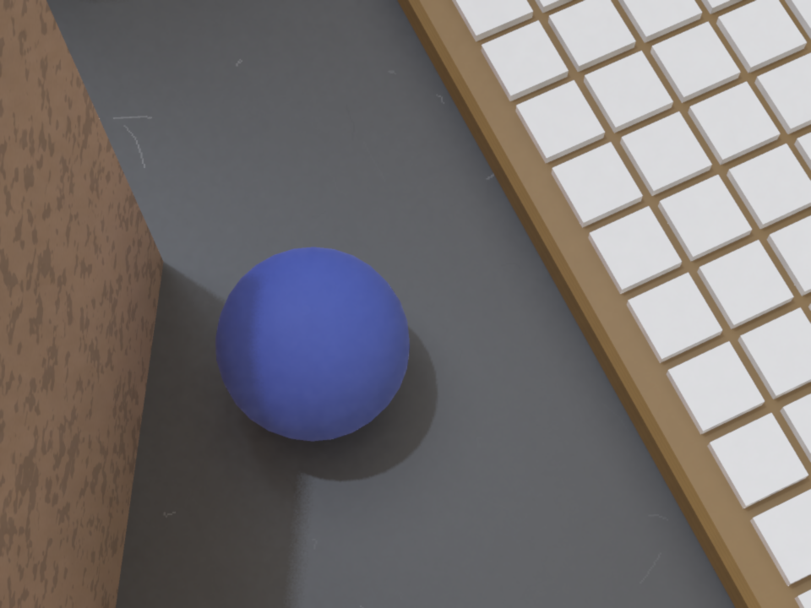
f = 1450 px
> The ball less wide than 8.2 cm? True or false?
true
